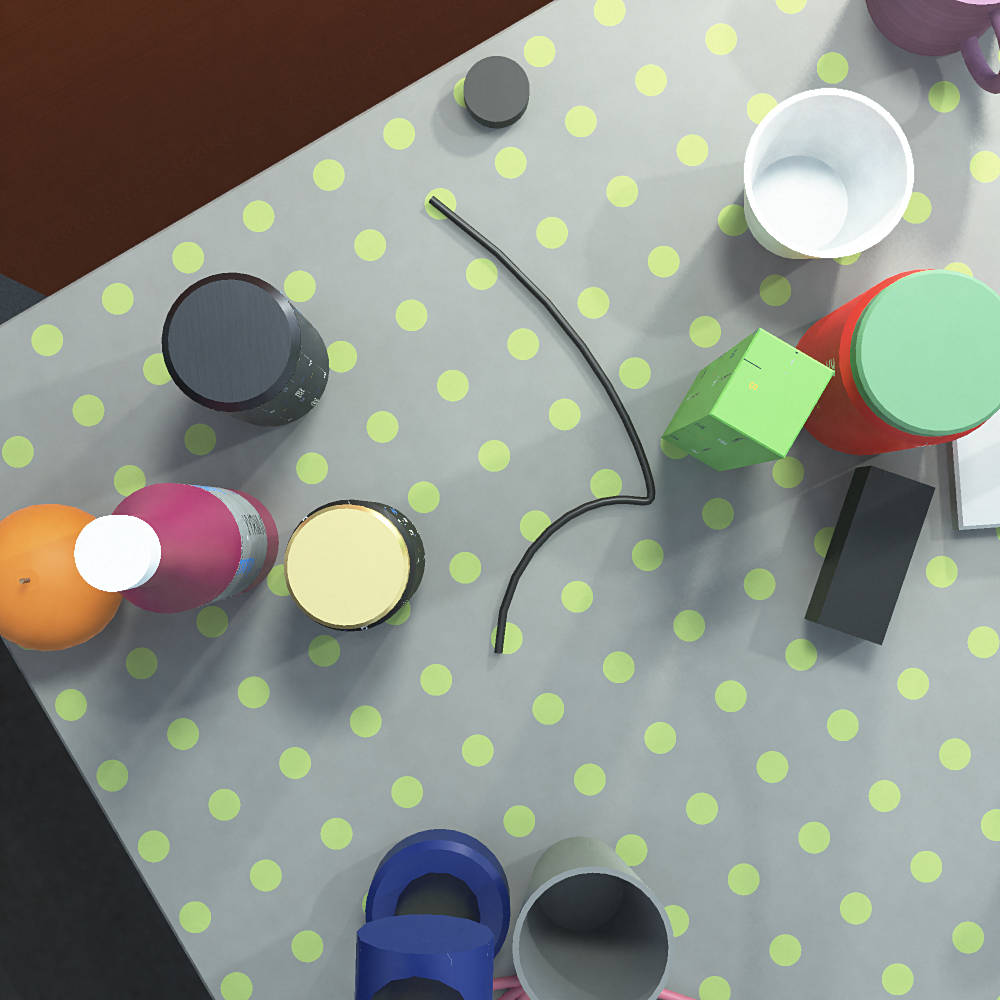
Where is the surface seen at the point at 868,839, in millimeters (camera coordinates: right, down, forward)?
(204, 188, 793)

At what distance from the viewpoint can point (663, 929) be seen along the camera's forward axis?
2.250 ft

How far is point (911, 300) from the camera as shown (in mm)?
651

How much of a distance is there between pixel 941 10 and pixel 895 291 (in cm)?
18.3

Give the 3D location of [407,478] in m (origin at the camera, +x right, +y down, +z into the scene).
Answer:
(-0.051, -0.012, 0.795)

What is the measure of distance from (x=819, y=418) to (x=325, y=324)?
0.274 metres

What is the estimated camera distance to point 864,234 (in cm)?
74.4

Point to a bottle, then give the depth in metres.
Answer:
(179, 547), 0.612 metres

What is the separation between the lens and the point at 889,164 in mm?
740

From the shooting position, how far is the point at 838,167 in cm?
78.8

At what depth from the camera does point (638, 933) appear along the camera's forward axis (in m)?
0.738

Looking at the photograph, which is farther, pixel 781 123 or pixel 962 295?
pixel 781 123

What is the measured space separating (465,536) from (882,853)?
11.42 inches

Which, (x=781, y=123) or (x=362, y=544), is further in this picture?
(x=781, y=123)

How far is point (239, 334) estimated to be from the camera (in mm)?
674

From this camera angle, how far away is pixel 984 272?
797mm

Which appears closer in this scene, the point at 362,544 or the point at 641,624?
the point at 362,544

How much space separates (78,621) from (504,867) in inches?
10.50
